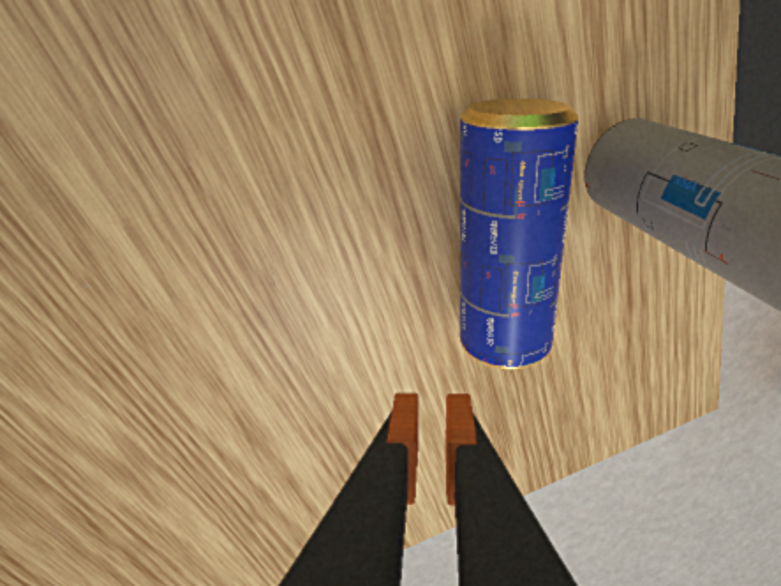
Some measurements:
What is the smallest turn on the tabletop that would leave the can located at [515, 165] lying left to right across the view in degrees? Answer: about 86°
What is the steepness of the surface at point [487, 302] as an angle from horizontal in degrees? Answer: about 48°
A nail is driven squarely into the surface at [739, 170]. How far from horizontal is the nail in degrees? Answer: about 0°
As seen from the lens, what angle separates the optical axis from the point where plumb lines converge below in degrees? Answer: about 32°
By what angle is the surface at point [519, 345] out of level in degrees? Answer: about 9°
